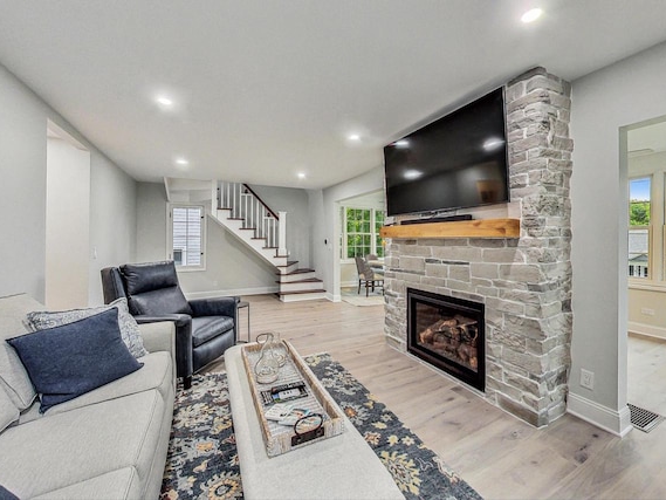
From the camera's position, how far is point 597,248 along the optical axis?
6.56 feet

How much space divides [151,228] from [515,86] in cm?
663

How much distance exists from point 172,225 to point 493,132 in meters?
6.32

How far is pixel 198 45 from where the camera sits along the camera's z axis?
5.91 ft

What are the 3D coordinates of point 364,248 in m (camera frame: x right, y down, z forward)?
(0.86, -0.03, 8.11)

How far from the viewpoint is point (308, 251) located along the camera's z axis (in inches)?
302

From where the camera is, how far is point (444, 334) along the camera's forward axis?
2908mm

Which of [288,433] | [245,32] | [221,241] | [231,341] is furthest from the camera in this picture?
[221,241]

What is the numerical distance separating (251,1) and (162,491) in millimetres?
2479

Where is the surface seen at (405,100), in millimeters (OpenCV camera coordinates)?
(609, -1254, 2507)

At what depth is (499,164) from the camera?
2.20 m

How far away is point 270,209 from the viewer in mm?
7364

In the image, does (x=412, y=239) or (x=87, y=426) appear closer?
(x=87, y=426)

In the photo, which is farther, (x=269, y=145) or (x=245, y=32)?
(x=269, y=145)

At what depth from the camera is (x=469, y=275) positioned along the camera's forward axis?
255cm

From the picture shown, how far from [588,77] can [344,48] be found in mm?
1724

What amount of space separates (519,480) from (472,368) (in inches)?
41.1

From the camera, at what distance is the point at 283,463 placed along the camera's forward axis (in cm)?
117

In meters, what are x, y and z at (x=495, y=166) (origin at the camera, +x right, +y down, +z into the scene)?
(1.22, -0.62, 2.22)

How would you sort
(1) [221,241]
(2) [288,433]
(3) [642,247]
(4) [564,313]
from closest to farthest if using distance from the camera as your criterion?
(2) [288,433] < (4) [564,313] < (3) [642,247] < (1) [221,241]

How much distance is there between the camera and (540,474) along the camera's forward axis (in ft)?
5.25

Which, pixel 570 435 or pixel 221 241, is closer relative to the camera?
pixel 570 435

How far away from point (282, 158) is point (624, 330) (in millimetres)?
3975
